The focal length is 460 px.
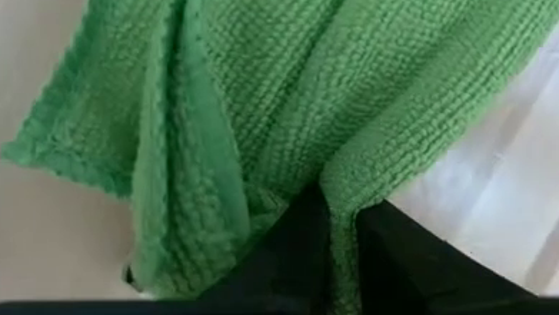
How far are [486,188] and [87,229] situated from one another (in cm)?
10.8

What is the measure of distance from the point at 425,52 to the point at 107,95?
6.7cm

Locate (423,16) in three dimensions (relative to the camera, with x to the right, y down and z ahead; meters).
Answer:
(0.031, -0.031, 0.097)

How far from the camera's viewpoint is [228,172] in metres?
0.095

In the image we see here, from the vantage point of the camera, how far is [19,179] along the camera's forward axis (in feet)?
0.287

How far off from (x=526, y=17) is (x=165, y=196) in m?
0.087

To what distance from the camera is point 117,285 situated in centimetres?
10.3

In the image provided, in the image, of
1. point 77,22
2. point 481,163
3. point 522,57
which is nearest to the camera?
point 77,22

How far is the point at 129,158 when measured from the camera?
93 millimetres

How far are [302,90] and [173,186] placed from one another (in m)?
0.033

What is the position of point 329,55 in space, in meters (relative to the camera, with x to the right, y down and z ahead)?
(0.010, -0.021, 0.096)

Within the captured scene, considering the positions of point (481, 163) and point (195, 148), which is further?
point (481, 163)

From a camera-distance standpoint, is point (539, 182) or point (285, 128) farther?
point (539, 182)

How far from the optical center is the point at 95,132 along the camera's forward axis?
89 millimetres

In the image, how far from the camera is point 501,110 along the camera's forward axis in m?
0.127

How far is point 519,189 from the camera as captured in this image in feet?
0.466

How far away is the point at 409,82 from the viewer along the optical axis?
0.102m

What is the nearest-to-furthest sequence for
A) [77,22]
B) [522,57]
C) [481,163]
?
[77,22] < [522,57] < [481,163]

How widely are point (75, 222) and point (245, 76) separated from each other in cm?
4.5

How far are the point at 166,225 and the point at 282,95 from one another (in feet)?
0.117

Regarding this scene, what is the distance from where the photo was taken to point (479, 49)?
0.098 meters

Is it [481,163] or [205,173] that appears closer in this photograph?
[205,173]

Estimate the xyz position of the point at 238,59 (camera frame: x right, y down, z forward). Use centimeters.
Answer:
(-0.8, -2.0, 9.4)
